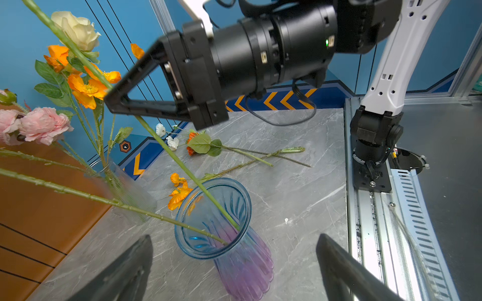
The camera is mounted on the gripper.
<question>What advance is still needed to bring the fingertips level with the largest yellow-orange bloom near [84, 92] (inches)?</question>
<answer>10</answer>
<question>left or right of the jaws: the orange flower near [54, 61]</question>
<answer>left</answer>
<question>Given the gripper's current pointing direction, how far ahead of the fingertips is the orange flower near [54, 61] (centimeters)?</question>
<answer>23</answer>
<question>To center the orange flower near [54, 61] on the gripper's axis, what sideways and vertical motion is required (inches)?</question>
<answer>11 left; 3 up</answer>
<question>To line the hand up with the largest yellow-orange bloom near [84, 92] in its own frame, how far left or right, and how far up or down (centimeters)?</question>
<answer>26 left; 4 up</answer>
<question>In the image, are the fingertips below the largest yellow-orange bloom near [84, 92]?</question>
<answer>yes</answer>
